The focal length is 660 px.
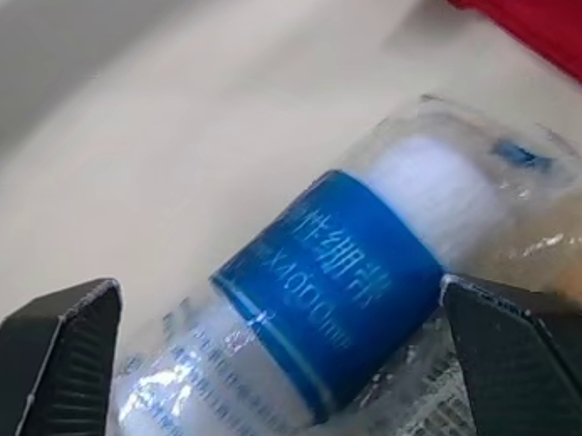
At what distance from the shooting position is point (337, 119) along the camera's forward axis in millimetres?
164

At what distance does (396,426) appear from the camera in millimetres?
112

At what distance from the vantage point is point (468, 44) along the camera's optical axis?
0.16 meters

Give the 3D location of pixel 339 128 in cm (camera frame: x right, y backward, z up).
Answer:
(1.1, -16.3, 2.2)

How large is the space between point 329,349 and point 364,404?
0.052 feet

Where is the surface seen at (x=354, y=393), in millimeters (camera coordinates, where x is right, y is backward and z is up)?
(12, -120, -32)

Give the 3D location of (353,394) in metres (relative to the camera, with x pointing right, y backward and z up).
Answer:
(0.011, -0.121, -0.033)

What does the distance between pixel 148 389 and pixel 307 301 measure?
0.113 feet

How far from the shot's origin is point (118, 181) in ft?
0.60

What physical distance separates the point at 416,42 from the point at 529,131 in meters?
0.04

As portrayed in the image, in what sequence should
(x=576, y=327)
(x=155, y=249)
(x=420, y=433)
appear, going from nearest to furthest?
(x=576, y=327)
(x=420, y=433)
(x=155, y=249)

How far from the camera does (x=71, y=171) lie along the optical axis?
0.628ft

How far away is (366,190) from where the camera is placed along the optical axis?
12.1cm

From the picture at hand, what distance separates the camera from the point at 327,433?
12.7cm

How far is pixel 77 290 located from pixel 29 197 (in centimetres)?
10.8

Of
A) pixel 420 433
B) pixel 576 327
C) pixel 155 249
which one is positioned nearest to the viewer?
pixel 576 327

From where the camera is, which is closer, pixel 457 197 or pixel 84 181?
pixel 457 197

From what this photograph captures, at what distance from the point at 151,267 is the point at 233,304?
2.00 inches

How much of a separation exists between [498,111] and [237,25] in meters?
0.08

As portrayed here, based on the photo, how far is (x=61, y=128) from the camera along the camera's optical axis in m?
0.20

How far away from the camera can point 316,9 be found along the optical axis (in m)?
0.18

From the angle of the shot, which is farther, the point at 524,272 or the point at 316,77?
the point at 316,77
